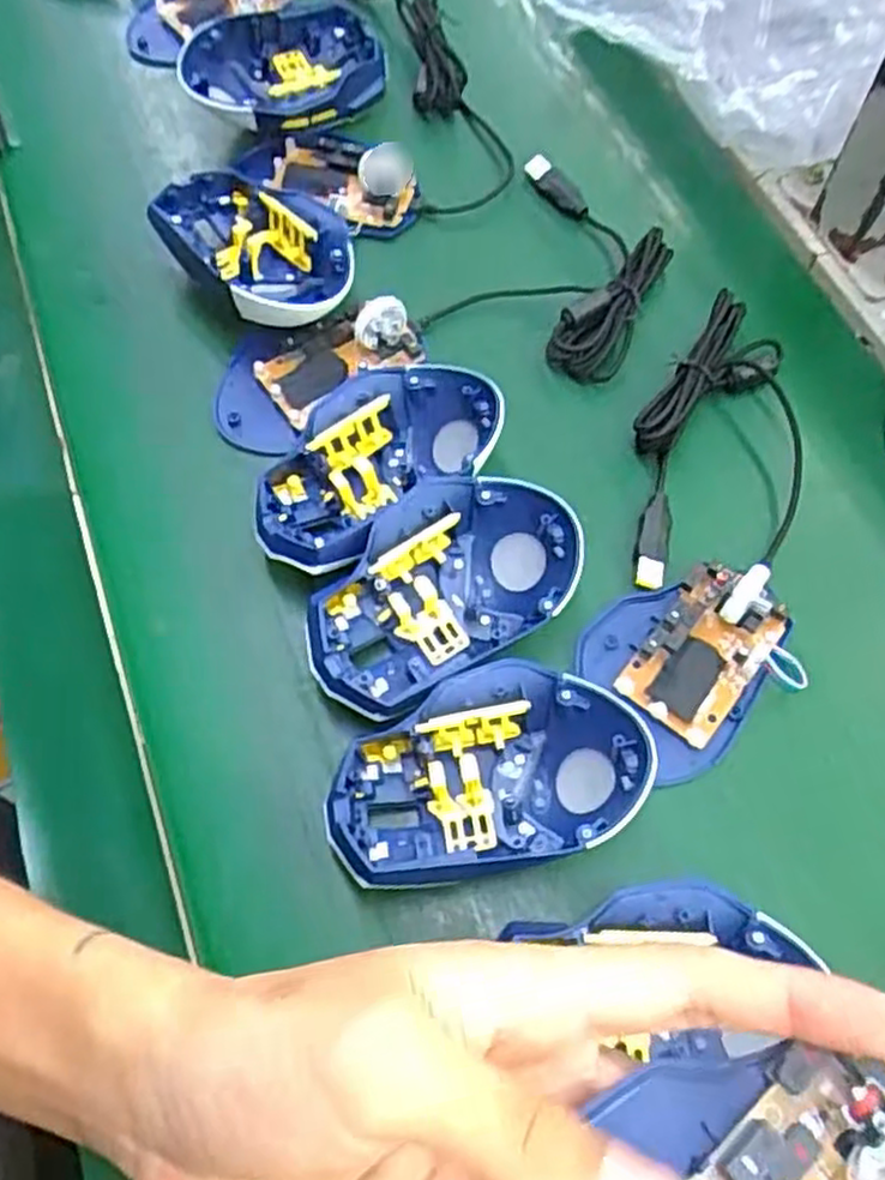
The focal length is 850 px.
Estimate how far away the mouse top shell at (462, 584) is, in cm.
36.0
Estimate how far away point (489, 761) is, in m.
0.31
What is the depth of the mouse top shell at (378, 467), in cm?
38.6
